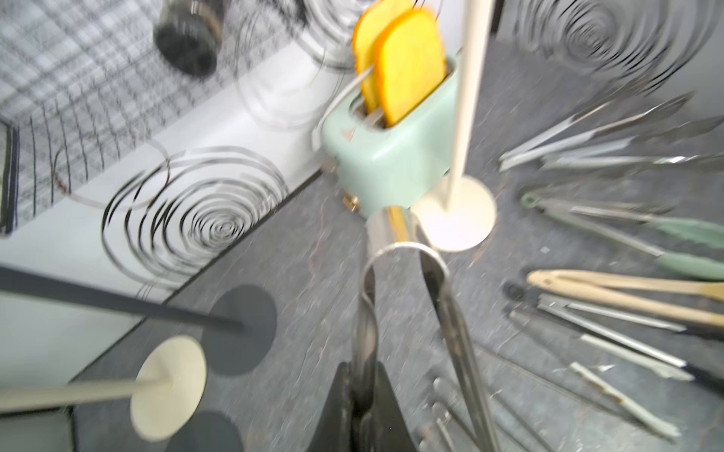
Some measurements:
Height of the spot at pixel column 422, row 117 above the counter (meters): 0.162
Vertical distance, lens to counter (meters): 0.408
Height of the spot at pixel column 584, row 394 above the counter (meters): 0.000
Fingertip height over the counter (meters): 0.303
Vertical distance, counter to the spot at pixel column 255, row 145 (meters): 0.112
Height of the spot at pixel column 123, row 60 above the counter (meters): 0.293
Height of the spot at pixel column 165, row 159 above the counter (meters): 0.182
